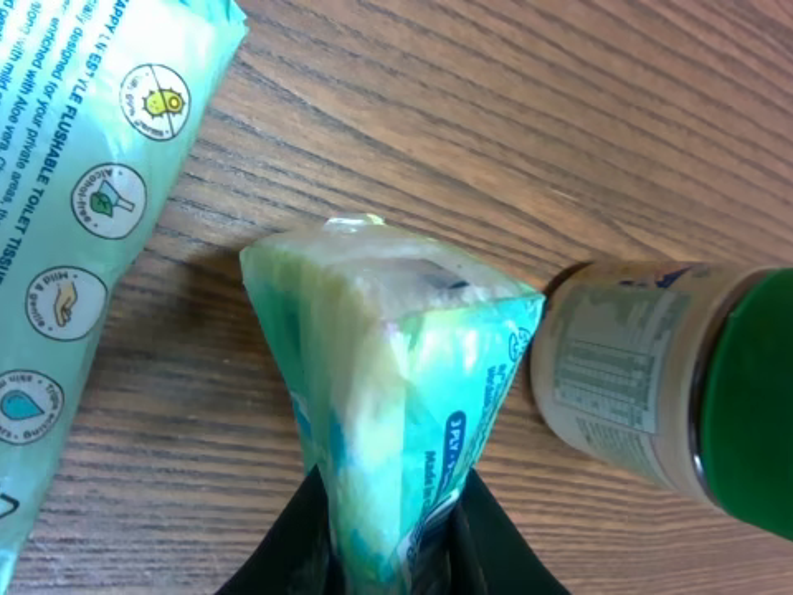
**Compute the displacement from the fingertips to the labelled container located at (734, 379) in the end-effector frame. No need to be exact. Reply in plain English.**
Your fingertips get to the labelled container located at (734, 379) if you move the hand 7 cm to the right, 0 cm up and 3 cm forward.

**From the camera, how far is the teal packet located at (50, 90)? No need to be exact. Reply in plain English.**
Measured from the camera, the teal packet located at (50, 90) is 9 cm away.

**Exercise: find the lateral displacement from the fingertips to the teal packet located at (50, 90). No need to be exact. Reply in plain English.**
Compared with the fingertips, the teal packet located at (50, 90) sits off to the side by 6 cm to the left.

